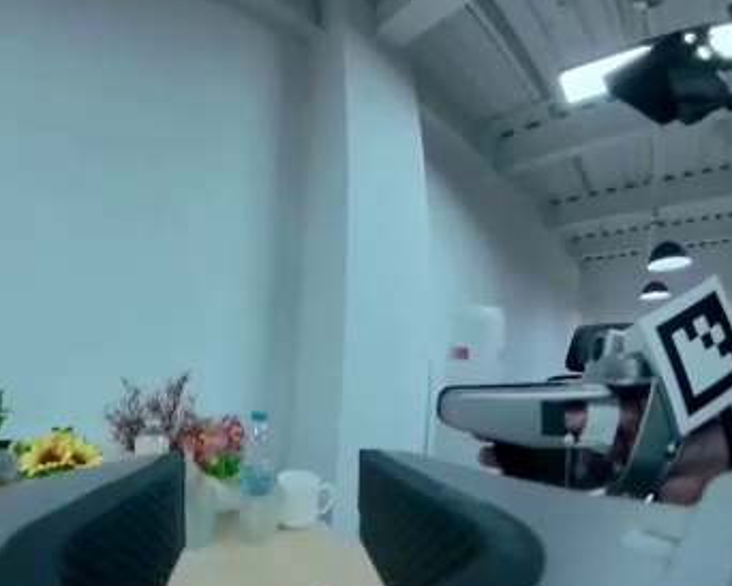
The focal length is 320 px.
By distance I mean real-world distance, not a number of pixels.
Please give distance of pixel (195, 433) from pixel (362, 364). No need to be exact.
Answer:
Roughly 60 centimetres
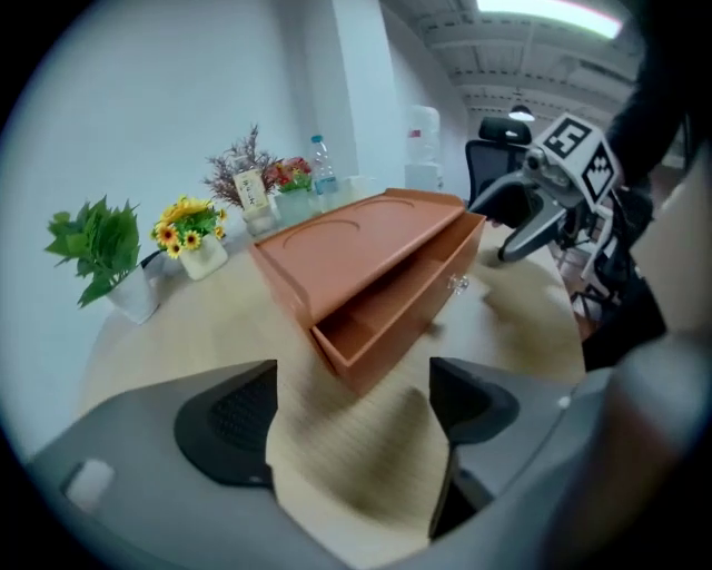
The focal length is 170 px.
Please give distance of pixel (308, 204) from pixel (395, 335). No need to be exact.
Answer:
Roughly 37 centimetres
